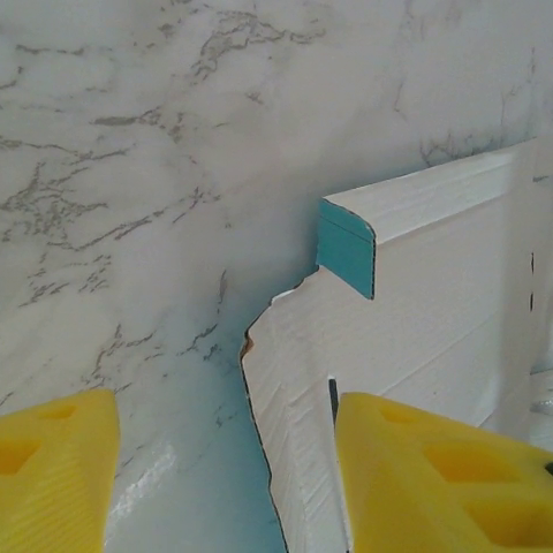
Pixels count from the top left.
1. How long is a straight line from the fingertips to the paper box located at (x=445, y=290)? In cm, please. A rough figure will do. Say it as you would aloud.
Eighteen centimetres
